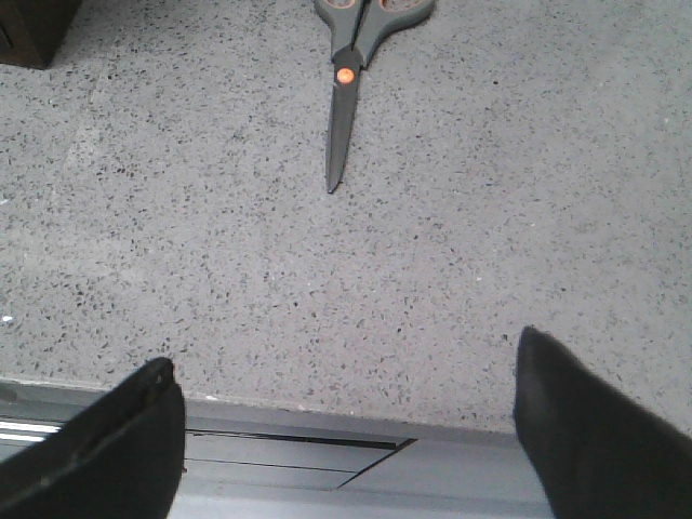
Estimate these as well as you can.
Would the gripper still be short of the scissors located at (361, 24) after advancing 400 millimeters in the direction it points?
no
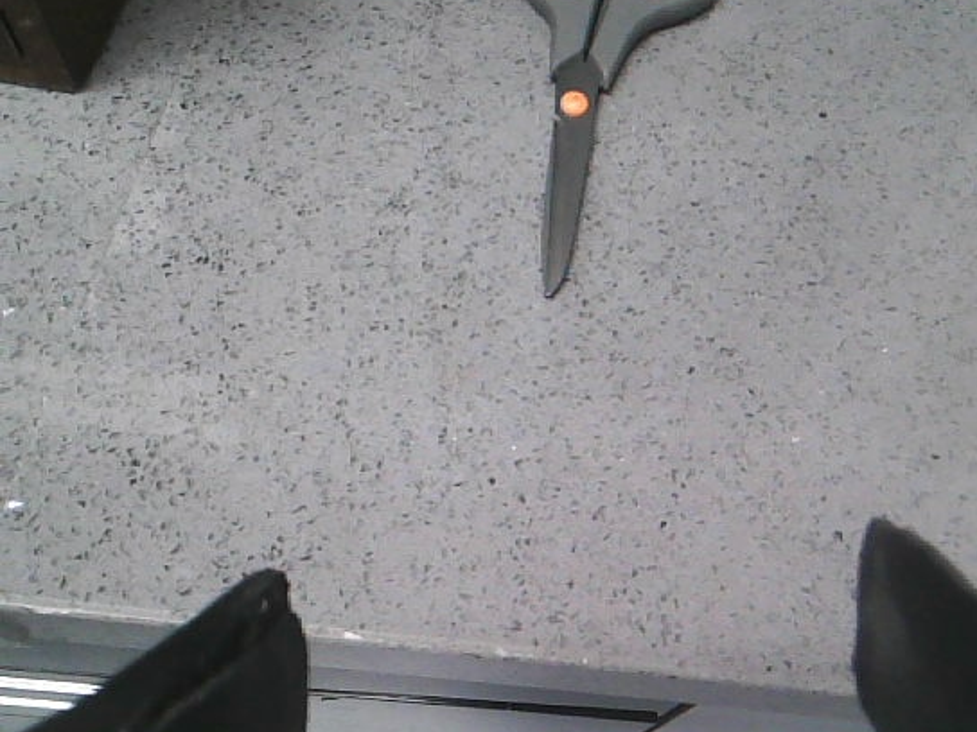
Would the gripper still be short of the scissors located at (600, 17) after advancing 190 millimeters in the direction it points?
yes
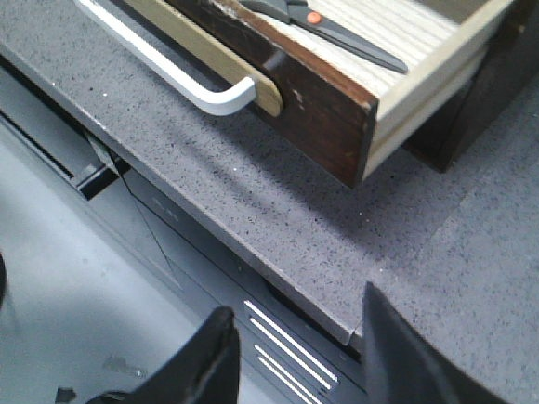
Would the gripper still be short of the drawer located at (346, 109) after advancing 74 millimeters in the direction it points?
yes
